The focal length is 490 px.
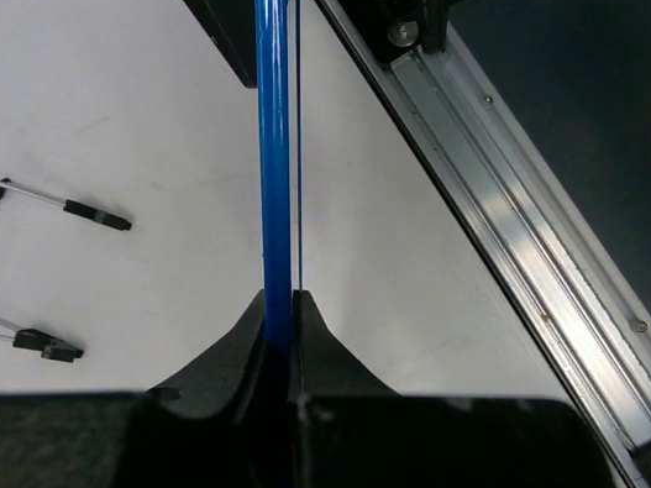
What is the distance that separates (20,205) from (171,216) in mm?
186

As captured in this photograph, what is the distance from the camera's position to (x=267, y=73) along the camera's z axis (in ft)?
0.293

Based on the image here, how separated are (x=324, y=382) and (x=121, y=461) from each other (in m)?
0.052

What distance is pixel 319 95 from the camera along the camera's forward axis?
1.607 ft

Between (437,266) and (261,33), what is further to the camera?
(437,266)

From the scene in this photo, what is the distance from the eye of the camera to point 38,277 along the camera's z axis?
52.0cm

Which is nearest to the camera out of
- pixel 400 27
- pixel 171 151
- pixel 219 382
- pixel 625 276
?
pixel 219 382

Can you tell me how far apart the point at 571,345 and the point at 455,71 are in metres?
0.274

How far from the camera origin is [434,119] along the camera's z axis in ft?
1.545

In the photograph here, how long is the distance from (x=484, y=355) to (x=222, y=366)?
1.314 feet

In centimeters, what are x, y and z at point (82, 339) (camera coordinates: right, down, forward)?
(-26.0, 10.2, 50.6)

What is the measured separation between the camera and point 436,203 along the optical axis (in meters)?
0.463

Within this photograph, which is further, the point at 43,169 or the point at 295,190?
the point at 43,169

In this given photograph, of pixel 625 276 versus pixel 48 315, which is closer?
pixel 625 276

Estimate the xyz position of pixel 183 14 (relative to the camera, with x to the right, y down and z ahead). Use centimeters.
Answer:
(-15.5, -25.0, 52.1)

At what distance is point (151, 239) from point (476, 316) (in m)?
0.333

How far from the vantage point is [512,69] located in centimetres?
46.3

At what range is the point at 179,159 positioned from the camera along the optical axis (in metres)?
0.507

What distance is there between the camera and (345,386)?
0.256 feet

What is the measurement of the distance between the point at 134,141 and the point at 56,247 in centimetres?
14.6

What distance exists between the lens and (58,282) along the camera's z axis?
0.516 m

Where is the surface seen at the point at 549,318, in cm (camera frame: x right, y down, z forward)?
(20.0, 6.6, 44.0)

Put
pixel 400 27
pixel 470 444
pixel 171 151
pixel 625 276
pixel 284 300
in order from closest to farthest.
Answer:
1. pixel 470 444
2. pixel 284 300
3. pixel 625 276
4. pixel 400 27
5. pixel 171 151
